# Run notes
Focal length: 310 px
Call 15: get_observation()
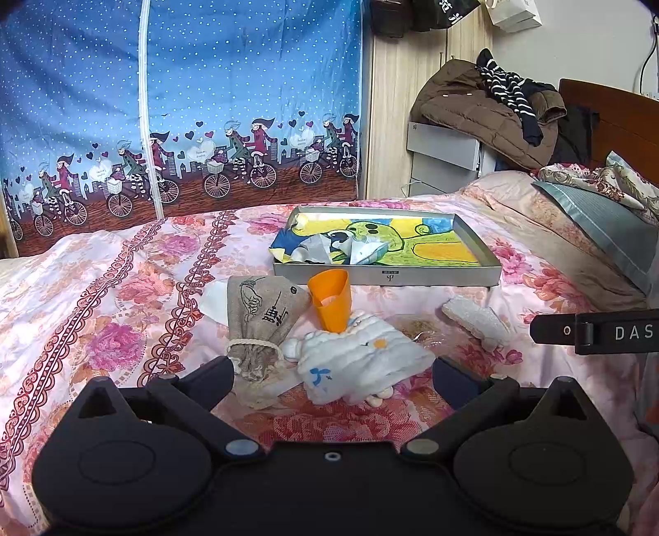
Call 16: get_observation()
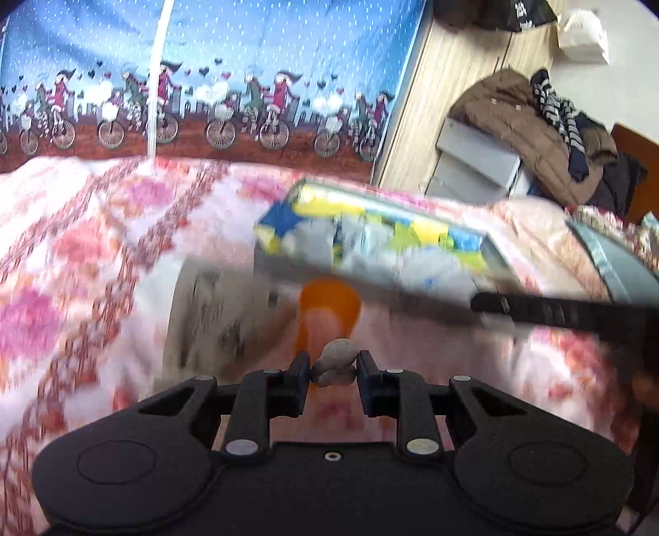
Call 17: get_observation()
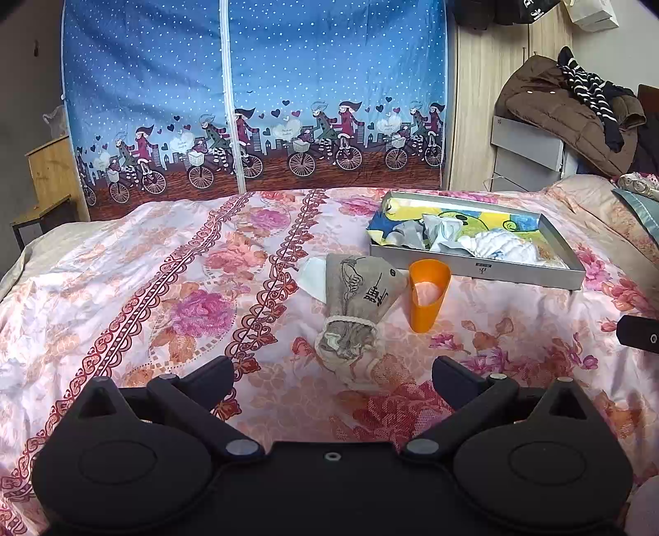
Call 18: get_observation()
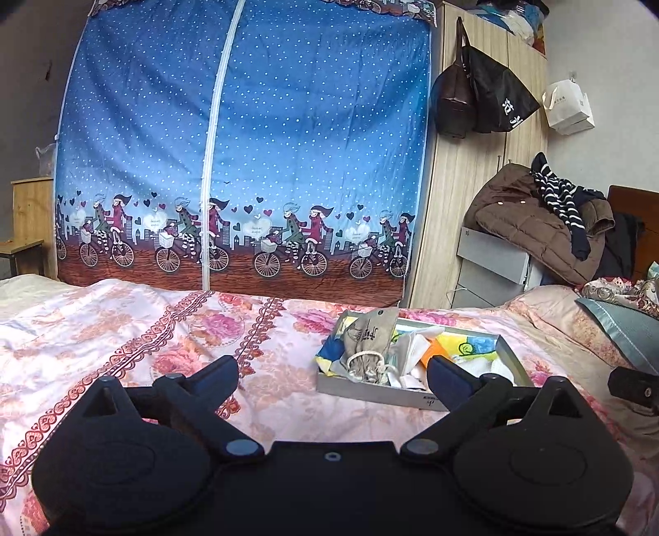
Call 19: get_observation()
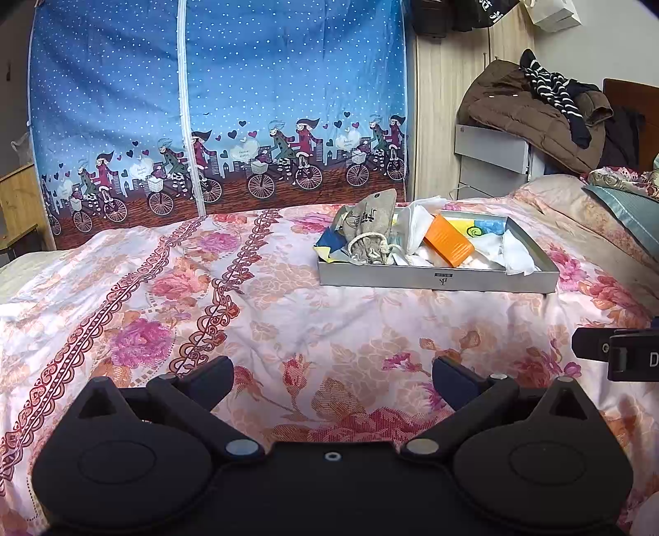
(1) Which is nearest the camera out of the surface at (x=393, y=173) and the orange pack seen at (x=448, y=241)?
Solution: The orange pack seen at (x=448, y=241).
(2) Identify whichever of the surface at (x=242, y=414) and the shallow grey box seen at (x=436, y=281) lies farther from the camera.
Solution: The shallow grey box seen at (x=436, y=281).
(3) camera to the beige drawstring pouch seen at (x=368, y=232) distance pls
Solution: Around 430 mm.
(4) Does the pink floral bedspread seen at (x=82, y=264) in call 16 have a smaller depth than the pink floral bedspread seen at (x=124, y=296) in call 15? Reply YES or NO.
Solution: YES.
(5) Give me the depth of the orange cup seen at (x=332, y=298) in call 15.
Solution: Around 381 mm.
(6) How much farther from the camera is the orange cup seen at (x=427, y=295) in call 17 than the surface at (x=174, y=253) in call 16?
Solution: 55 mm.
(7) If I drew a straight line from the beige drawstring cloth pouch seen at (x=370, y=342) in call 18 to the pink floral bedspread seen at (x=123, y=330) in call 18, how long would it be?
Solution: Around 452 mm.
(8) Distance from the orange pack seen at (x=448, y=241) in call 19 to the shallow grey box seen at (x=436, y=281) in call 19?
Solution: Around 66 mm.
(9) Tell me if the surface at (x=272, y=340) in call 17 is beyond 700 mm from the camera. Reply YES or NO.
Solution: NO.
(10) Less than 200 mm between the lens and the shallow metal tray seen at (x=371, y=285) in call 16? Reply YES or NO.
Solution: NO.
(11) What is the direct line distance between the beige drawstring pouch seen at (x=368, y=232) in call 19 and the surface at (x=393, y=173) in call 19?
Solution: Around 902 mm.
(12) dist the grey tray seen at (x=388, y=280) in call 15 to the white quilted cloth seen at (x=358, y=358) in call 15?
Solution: Around 181 mm.
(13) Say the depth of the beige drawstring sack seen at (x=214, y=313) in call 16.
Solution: Around 211 mm.
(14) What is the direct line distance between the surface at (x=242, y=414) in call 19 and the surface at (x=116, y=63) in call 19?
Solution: Around 1261 mm.
